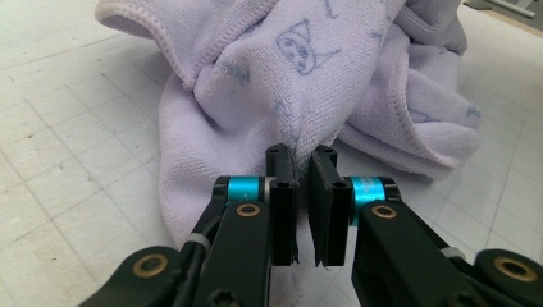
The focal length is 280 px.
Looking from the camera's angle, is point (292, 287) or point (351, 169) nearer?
point (292, 287)

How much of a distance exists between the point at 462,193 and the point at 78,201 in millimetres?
186

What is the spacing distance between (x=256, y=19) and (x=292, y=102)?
0.057 meters

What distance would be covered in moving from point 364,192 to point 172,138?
0.247 ft

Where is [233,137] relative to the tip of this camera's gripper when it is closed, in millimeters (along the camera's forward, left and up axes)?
(11, 27, 13)

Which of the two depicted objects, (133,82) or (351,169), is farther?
(133,82)

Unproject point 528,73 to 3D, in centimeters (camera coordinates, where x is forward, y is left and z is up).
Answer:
(26.4, -24.7, 7.6)

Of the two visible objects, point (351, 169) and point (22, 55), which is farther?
point (22, 55)

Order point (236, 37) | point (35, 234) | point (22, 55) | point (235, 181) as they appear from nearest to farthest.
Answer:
1. point (235, 181)
2. point (35, 234)
3. point (236, 37)
4. point (22, 55)

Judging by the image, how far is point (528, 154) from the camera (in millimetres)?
182

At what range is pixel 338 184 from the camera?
75 mm

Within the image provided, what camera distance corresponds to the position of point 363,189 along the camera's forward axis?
74 millimetres

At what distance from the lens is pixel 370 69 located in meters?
0.103

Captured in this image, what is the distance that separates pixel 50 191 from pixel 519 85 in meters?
0.347

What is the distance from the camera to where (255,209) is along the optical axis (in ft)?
0.216

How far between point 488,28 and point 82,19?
41.7cm

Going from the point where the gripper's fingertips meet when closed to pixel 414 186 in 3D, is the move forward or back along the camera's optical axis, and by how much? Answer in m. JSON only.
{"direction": "forward", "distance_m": 0.033}

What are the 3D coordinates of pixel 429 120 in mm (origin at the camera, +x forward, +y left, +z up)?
(132, -76, 15)

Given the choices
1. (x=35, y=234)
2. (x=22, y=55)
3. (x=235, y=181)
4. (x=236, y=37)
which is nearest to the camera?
(x=235, y=181)

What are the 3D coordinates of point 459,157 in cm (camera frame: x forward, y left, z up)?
(13.1, -8.9, -0.3)

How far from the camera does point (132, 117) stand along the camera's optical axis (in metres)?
0.144

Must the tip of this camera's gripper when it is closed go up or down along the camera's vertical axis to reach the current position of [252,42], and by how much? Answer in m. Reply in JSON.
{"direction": "up", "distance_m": 0.048}

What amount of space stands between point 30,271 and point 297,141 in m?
0.102

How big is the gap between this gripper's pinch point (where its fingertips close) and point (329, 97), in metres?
0.032

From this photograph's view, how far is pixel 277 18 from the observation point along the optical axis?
0.370ft

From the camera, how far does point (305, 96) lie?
3.83 inches

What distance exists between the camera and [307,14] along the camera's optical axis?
109 millimetres
